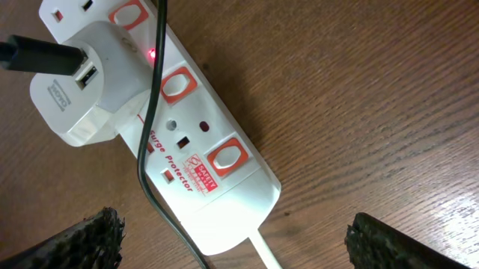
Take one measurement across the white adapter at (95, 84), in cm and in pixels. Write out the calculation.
Actual size ≈ 6.6 cm
Edge pixels: (46, 120), (139, 53)
Apparent size = √((139 - 46)² + (120 - 53)²) = 115 px
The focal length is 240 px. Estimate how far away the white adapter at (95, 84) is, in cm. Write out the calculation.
Depth = focal length × actual size / apparent size = 240 × 6.6 / 115 = 13.8 cm
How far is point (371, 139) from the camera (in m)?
0.154
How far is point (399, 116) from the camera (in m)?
0.149
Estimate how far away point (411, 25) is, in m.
0.142
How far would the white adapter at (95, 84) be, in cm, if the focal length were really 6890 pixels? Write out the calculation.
Depth = focal length × actual size / apparent size = 6890 × 6.6 / 115 = 395.4 cm
